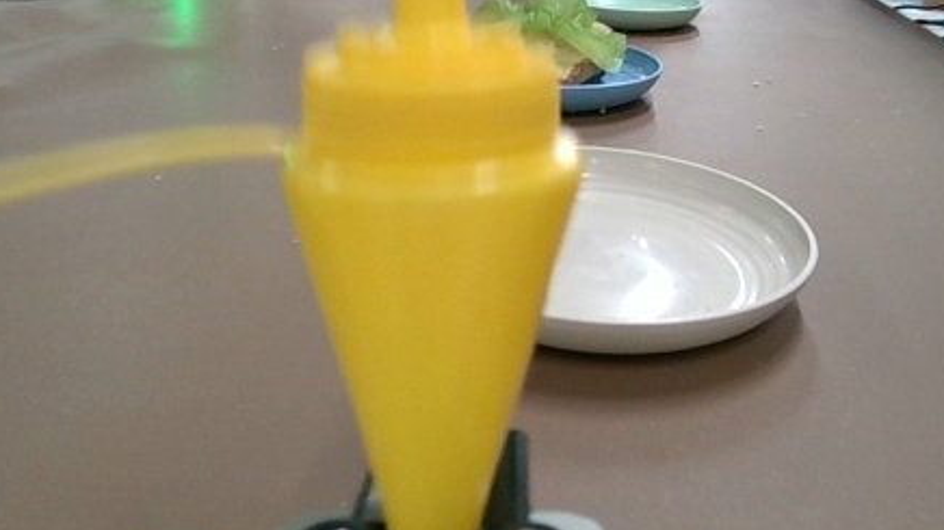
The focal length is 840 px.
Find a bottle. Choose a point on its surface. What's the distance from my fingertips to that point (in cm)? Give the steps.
Where the fingertips would meet: at (458, 479), depth ≈ 16.4 cm
Bottle: at (434, 165), depth ≈ 10.8 cm
Ahead = object depth - fingertip depth = 10.8 - 16.4 = -5.6 cm
Right of the fingertips ≈ 0.1 cm
Down from the fingertips ≈ -6.1 cm
Total distance = sqrt(ahead^2 + right^2 + down^2) = sqrt((-5.6)^2 + 0.1^2 + (-6.1)^2) = 8.3 cm
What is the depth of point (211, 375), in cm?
30.4
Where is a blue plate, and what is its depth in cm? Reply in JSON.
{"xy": [622, 85], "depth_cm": 63.3}
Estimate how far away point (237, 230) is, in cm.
42.0
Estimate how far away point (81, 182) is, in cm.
46.4
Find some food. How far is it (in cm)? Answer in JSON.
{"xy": [555, 18], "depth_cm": 72.6}
